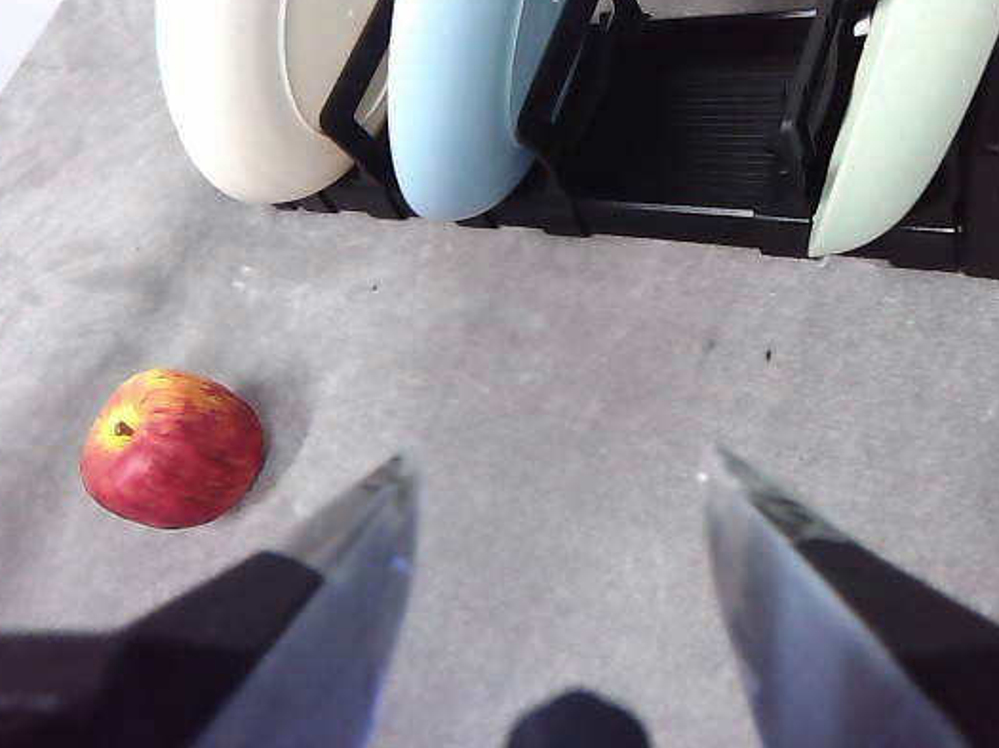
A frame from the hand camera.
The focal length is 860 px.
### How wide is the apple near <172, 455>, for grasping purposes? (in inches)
Approx. 2.9 inches.

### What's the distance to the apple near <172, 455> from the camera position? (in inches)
Approx. 14.9 inches.

